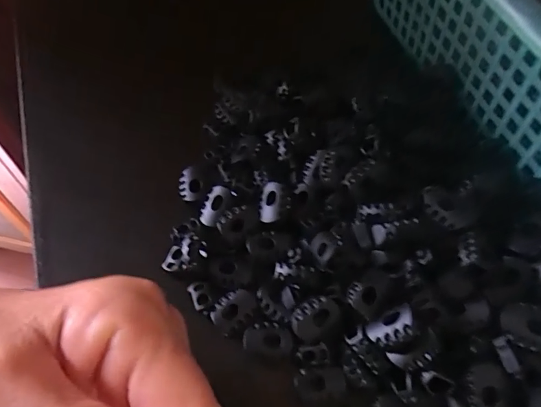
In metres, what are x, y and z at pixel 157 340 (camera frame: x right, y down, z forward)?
(-0.034, 0.041, 0.124)

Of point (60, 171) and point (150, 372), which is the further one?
point (60, 171)

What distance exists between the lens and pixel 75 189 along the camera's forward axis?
61.4 centimetres

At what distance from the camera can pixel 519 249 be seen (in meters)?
0.178

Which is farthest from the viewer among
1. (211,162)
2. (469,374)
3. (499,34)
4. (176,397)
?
(211,162)

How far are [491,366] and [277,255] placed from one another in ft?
0.326

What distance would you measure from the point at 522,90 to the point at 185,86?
0.315 meters

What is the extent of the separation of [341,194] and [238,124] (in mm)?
76

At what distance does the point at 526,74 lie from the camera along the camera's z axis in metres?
0.188

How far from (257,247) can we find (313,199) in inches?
1.46

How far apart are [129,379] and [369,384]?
10.5 cm

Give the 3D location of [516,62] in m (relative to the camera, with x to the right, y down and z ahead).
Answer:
(0.113, -0.065, 0.191)

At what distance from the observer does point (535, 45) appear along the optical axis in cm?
17.7

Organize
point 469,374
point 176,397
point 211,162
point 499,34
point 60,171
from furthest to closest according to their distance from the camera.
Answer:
point 60,171 → point 211,162 → point 499,34 → point 469,374 → point 176,397

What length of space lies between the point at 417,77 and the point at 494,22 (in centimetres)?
5.9

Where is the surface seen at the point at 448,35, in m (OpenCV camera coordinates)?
(0.100, -0.094, 0.233)

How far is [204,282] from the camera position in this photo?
0.647 feet

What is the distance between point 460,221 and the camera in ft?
0.588

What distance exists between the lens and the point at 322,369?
0.595ft

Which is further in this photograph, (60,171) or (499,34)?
(60,171)

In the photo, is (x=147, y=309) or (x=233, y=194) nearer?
(x=147, y=309)

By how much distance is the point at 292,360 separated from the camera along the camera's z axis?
0.184m

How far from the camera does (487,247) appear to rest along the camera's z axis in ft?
0.579
